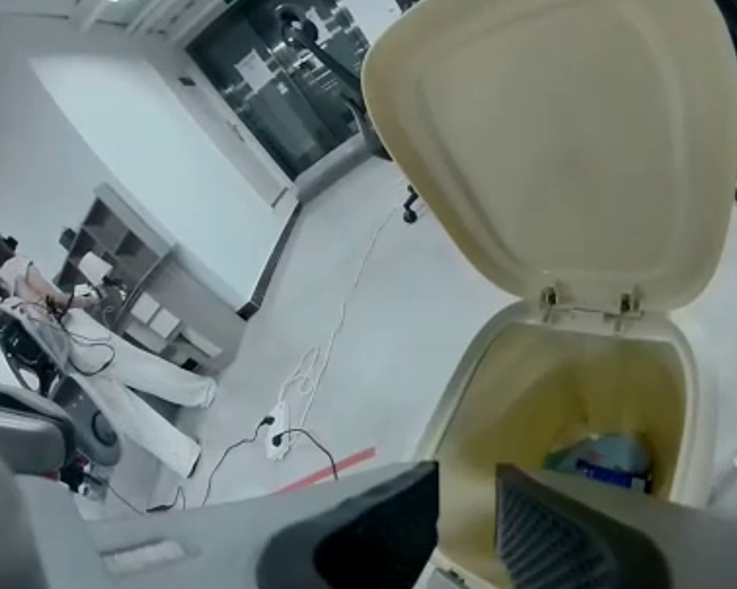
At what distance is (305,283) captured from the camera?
5.630ft

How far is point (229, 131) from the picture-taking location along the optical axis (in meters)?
3.505

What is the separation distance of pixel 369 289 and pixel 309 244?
0.978 m

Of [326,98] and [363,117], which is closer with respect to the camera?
[363,117]

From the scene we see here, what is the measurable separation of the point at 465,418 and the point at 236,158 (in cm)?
381.2

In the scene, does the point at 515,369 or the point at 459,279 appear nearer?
the point at 515,369

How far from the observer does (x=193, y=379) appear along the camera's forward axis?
76.88 inches

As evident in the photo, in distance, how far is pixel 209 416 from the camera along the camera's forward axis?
5.339 feet

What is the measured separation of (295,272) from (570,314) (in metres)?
1.831

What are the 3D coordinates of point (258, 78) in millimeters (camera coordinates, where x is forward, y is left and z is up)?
(3353, 1489, 2597)

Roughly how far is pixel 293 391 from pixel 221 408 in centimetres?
67.8

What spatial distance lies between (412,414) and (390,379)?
149mm

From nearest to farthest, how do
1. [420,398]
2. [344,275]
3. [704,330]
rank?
[704,330] → [420,398] → [344,275]

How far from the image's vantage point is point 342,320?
1242 mm

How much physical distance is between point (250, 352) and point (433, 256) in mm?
1182

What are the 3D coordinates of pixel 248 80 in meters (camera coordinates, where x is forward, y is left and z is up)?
(3.358, 1.611, 2.578)

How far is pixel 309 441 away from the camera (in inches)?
37.84

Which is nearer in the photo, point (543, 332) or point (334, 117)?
point (543, 332)

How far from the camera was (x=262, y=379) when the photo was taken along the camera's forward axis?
1423 millimetres

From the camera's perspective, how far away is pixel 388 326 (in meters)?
1.023

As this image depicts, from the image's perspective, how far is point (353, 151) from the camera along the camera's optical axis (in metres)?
3.103

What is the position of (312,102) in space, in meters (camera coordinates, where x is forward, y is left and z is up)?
(3.566, 0.811, 2.394)

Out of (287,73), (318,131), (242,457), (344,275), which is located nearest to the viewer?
(242,457)
